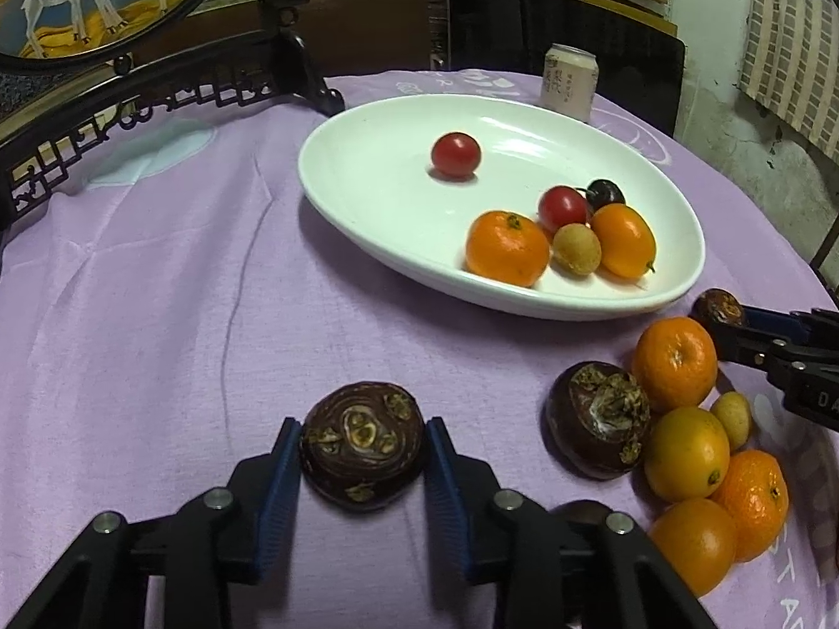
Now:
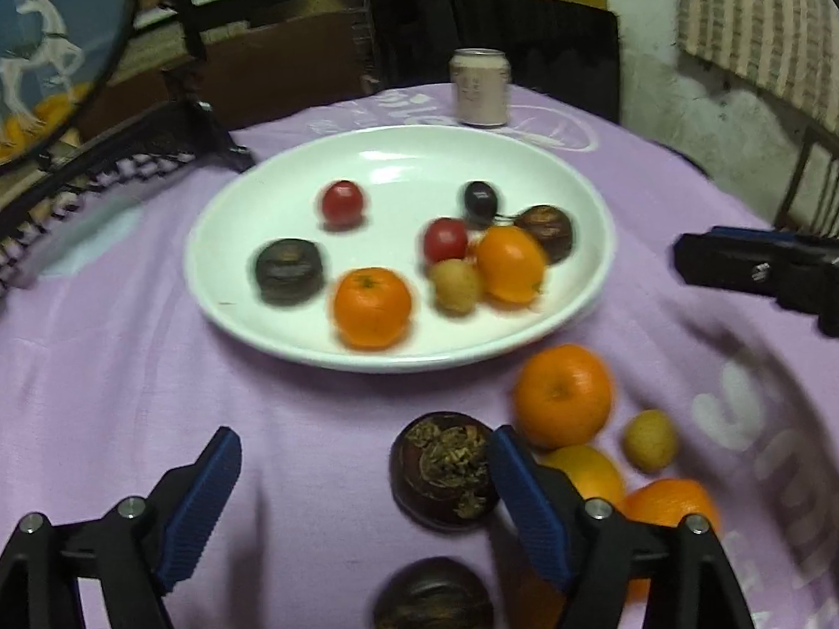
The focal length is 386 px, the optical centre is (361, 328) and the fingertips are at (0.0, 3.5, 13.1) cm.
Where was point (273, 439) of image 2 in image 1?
[399, 371]
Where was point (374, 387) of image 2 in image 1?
[498, 328]
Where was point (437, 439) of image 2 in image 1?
[606, 383]
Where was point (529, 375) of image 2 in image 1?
[654, 336]
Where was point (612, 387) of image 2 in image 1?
[715, 363]
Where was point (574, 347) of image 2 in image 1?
[690, 321]
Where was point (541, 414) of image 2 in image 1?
[665, 373]
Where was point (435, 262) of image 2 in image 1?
[556, 224]
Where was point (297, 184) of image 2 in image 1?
[403, 130]
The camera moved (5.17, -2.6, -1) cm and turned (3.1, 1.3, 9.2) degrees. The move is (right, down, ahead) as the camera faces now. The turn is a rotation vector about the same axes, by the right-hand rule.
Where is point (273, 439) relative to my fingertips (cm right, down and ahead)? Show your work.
In image 1: (399, 371)
Lens distortion: small
Without the rotation = (399, 371) rotated by (-3.1, -1.3, -9.2) degrees = (399, 386)
Shift in x = 399 - 273 = 126 px
Pixels from centre = 399 - 361 = 38 px
Depth = (focal length * move right - pixels from centre * move ahead) / shift = (386 * 5.17 - 38 * (-1)) / 126 = (1995.62 - (-38)) / 126 = 2033.62 / 126 = 16.1 cm
Right of the camera: about -3.9 cm
Down from the camera: about 4.9 cm
From the fingertips = (right, down, depth) - fingertips = (-3.9, 4.9, 16.1) - (0.0, 3.5, 13.1) = (-3.9, 1.4, 3.0) cm
Between the fingers? no
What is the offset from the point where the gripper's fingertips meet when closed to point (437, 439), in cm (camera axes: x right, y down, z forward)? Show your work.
In image 1: (606, 383)
Lens distortion: too large to triangulate
Depth by eye: about 12.7 cm
Right of the camera: about 2.6 cm
Down from the camera: about 3.8 cm
From the fingertips = (right, down, depth) - fingertips = (2.6, 3.8, 12.7) - (0.0, 3.5, 13.1) = (2.6, 0.3, -0.4) cm
Between the fingers? maybe
